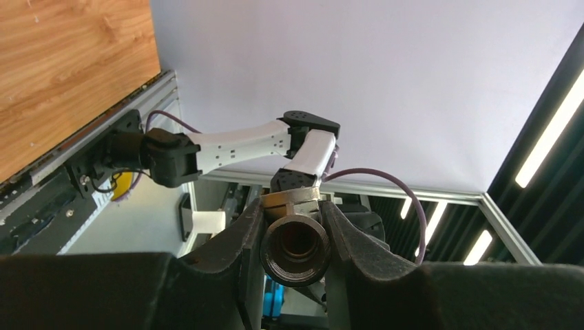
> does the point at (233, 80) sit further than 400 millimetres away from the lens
Yes
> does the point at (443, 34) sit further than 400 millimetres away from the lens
Yes
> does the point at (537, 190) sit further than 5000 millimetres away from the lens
No
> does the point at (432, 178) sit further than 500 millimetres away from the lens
Yes
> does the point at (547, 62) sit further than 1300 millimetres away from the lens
No
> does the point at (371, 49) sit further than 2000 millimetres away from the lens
No
